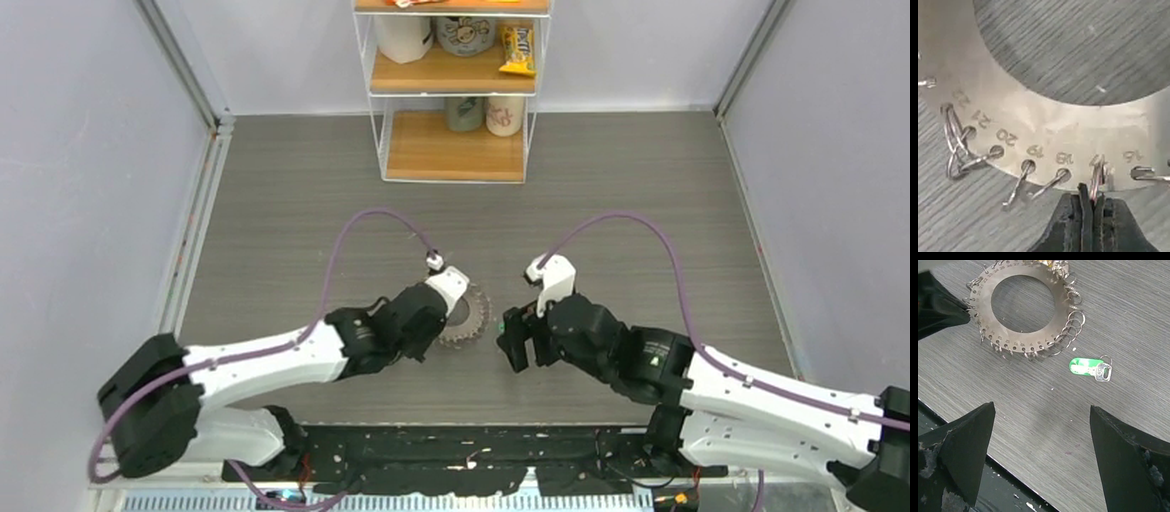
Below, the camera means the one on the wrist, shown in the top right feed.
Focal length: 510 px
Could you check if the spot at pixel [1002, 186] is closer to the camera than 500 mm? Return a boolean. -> True
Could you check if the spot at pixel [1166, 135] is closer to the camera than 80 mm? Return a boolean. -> False
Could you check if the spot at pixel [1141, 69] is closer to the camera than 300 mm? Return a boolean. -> True
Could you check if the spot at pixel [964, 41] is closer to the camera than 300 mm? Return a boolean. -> True
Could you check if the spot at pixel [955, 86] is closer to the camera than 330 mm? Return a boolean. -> True
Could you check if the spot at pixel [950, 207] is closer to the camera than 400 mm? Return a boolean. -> True
